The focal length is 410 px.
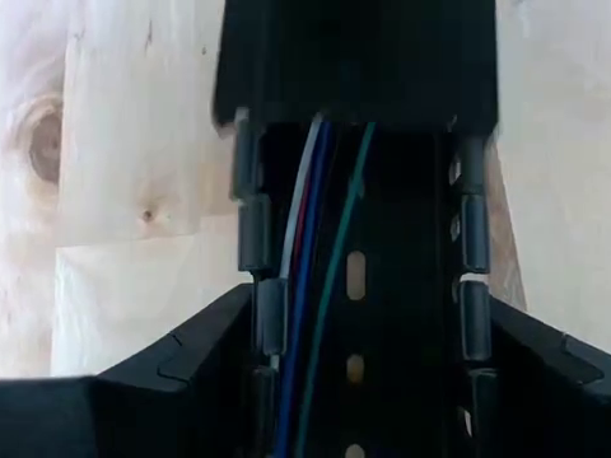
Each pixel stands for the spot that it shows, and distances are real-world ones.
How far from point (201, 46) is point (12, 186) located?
66 mm

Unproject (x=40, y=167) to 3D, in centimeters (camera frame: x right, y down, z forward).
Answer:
(-7.4, -1.7, 11.7)

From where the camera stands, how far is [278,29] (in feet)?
0.277

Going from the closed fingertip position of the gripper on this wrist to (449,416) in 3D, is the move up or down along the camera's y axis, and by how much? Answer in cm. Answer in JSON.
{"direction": "down", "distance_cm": 2.2}

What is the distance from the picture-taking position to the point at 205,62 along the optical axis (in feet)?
0.389

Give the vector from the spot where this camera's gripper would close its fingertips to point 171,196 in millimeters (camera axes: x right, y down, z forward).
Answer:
(-51, -29, 4)

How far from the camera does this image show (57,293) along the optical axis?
0.362ft

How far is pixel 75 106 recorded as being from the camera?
0.120 meters

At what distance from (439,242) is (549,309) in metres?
0.032

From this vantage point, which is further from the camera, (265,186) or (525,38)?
(525,38)

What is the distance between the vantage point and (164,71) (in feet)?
0.392

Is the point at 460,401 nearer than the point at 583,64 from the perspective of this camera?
Yes

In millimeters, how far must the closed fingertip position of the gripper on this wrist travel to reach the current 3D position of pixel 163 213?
58

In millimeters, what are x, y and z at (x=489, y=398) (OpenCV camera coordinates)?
(36, 33, 78)

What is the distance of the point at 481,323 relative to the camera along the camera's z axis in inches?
3.07

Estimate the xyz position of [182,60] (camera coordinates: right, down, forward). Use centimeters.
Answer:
(-3.5, -4.8, 12.0)

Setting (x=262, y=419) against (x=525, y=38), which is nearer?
(x=262, y=419)

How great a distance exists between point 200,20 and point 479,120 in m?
0.086

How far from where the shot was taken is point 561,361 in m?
0.063

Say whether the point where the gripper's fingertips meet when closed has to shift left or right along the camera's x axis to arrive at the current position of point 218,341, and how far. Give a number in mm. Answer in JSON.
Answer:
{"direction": "left", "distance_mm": 30}

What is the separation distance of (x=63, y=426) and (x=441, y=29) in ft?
0.289

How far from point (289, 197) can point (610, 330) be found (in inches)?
3.17

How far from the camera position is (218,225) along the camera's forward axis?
0.110m

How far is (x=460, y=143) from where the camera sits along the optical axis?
85 millimetres

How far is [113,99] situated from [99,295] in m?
0.055
